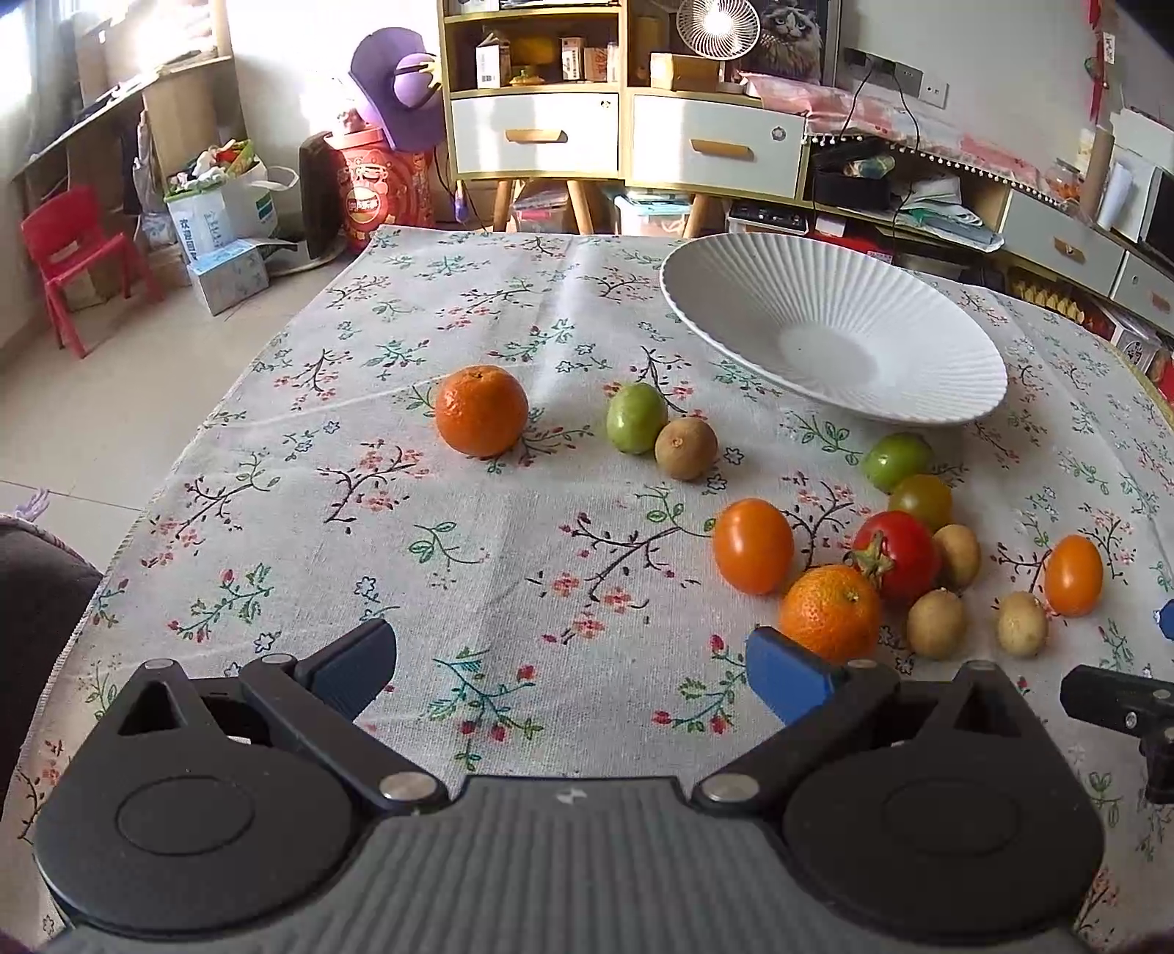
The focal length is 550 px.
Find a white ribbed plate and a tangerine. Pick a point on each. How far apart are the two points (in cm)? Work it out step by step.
White ribbed plate: pixel (734, 294), depth: about 30.3 cm
Tangerine: pixel (481, 412), depth: about 22.6 cm
Difference in the image plane: about 16.2 cm
Depth difference = 30.3 - 22.6 = 7.7 cm
Straight-line distance = sqrt(difference in the image plane^2 + depth difference^2) = sqrt(16.2^2 + 7.7^2) = 17.9 cm
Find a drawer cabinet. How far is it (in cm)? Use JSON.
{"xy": [624, 140], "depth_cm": 94.5}
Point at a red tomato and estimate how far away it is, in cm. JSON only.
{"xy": [907, 555], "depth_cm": 16.9}
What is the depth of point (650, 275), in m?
0.361
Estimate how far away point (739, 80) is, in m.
0.932
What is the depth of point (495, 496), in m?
0.226
